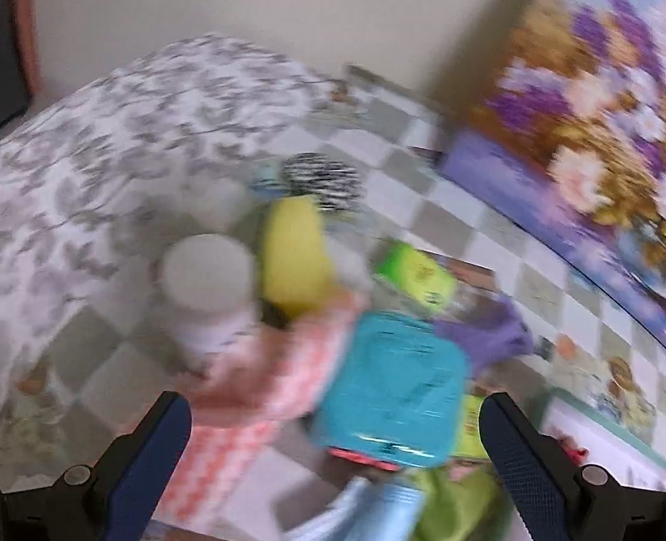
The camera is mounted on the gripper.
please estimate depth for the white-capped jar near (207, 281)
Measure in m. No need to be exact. 0.19 m
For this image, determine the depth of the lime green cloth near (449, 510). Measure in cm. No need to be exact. 22 cm
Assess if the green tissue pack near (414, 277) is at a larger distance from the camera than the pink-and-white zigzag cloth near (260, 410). yes
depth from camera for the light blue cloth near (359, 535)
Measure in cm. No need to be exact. 19 cm
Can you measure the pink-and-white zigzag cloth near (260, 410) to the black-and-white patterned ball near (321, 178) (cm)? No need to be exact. 24 cm
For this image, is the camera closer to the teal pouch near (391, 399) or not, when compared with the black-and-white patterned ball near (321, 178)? yes
